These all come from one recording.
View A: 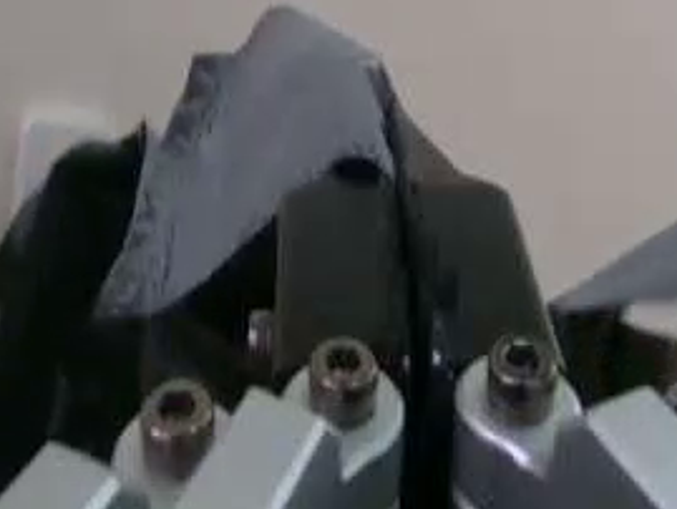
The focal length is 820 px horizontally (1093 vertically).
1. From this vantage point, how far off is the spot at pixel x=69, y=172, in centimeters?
About 38.5 cm.
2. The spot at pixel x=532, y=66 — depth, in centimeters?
About 66.3 cm.
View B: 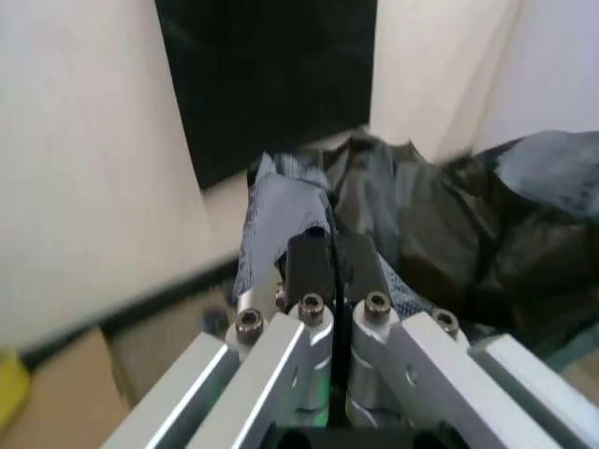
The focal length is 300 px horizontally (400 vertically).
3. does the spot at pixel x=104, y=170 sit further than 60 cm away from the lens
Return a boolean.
False
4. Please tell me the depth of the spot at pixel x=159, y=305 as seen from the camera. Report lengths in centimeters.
About 57.2 cm.
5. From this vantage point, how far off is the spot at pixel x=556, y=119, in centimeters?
About 62.6 cm.
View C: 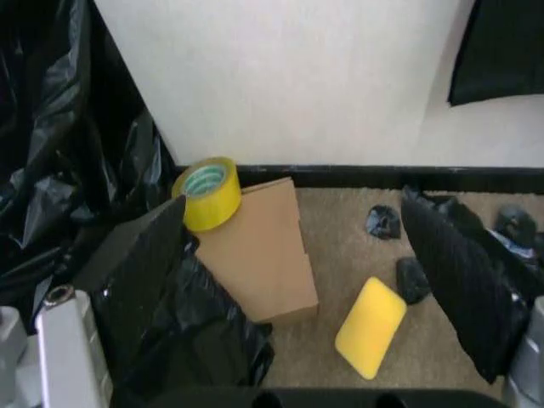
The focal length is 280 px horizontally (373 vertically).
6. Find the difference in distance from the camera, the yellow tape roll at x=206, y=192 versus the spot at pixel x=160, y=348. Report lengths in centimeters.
About 7.8 cm.
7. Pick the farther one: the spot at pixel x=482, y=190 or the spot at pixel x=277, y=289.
The spot at pixel x=482, y=190.
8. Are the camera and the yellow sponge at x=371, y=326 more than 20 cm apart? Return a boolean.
True
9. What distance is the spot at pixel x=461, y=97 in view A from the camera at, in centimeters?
About 60.5 cm.
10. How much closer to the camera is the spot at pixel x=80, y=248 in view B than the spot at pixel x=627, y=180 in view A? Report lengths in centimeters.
31.4 cm.
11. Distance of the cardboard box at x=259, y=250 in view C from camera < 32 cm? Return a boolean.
False
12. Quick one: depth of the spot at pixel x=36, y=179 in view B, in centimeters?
About 39.0 cm.
